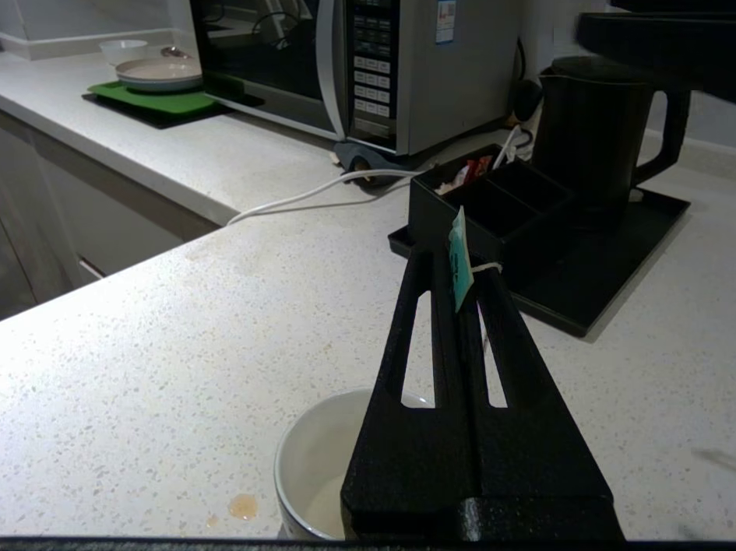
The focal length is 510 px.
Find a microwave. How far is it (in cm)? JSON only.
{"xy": [371, 67], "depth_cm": 68.3}
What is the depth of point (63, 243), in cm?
131.5
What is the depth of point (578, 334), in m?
0.464
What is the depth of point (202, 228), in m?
0.770
